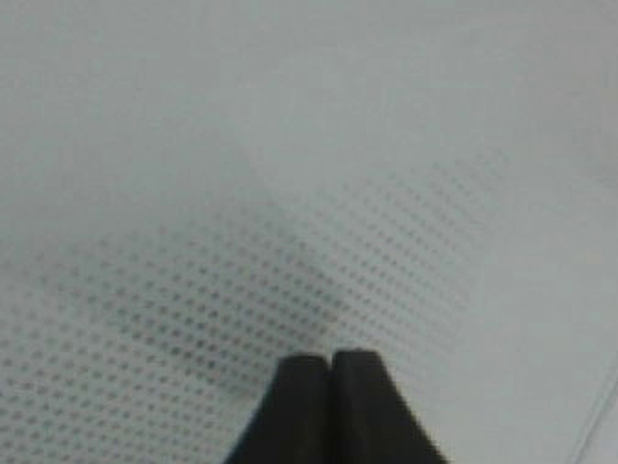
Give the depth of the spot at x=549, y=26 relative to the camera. Somewhere near 4.7 inches.
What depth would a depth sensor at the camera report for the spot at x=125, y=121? The spot at x=125, y=121 sits about 3.9 inches away.
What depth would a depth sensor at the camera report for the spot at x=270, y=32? 4.0 inches, roughly.
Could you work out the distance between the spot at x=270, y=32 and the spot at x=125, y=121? Somewhere around 0.7 inches.
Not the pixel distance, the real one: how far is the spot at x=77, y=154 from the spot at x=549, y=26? Somewhere around 2.5 inches.
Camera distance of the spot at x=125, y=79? I'd estimate 3.8 inches.
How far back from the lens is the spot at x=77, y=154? I'd say 3.9 inches.
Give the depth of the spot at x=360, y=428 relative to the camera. About 3.8 inches.
